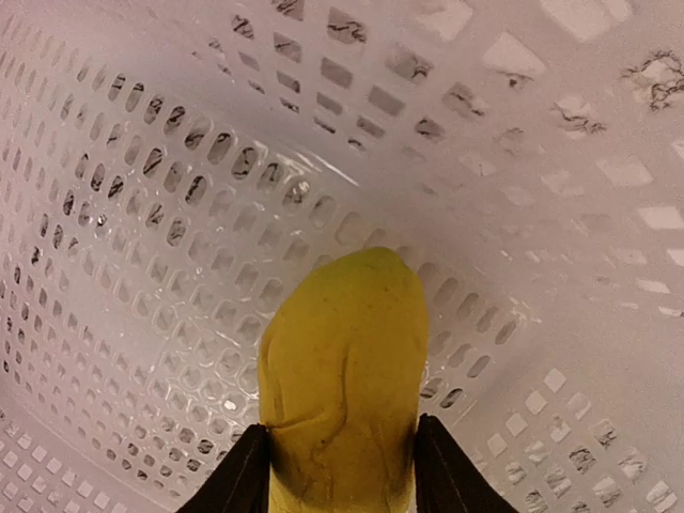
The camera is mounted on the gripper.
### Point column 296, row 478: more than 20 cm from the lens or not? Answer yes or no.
No.

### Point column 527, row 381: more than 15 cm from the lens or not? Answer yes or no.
No.

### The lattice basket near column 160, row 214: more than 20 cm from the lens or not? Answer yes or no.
No.

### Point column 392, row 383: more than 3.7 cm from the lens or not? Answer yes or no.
Yes.

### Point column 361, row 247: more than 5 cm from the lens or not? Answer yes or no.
Yes.

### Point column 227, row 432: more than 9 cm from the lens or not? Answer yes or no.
Yes.

